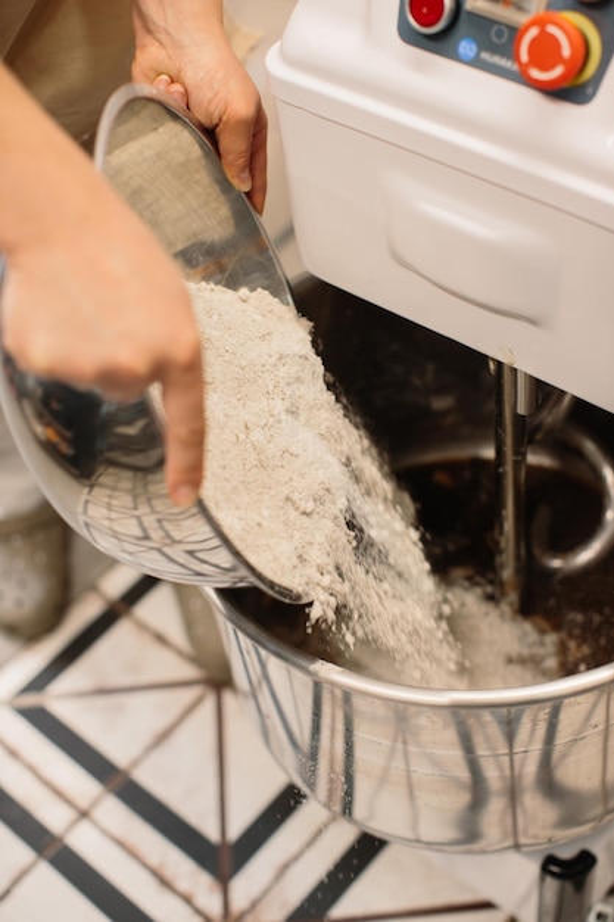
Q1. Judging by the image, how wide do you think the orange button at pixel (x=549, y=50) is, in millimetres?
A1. 40 mm

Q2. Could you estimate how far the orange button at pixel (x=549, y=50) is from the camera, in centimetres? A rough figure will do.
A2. 88 cm

